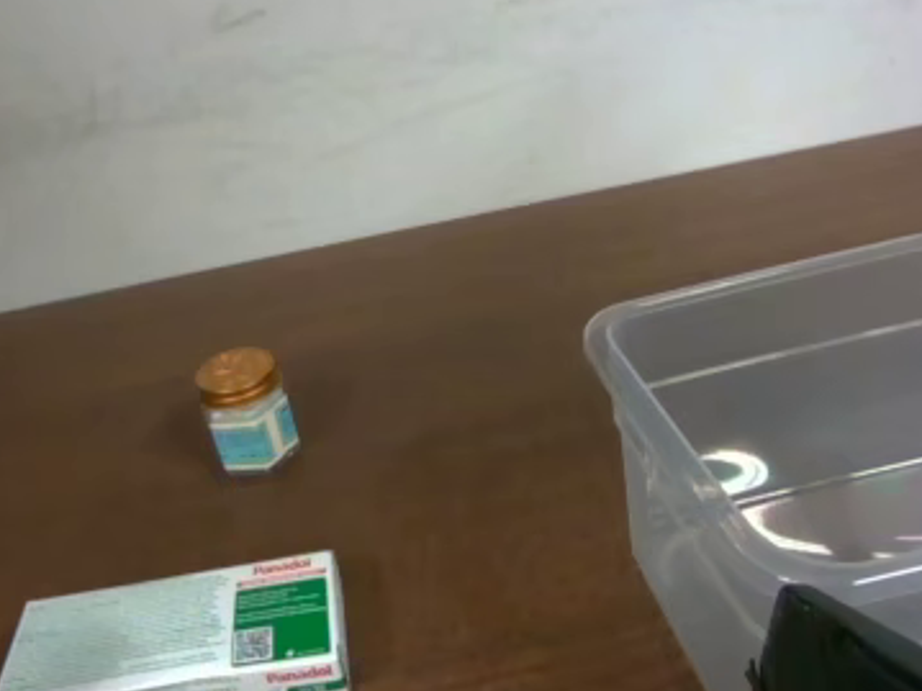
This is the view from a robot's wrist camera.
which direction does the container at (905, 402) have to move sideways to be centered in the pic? left
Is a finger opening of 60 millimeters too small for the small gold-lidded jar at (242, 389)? nope
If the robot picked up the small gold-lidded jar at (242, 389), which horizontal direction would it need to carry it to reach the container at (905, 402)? right
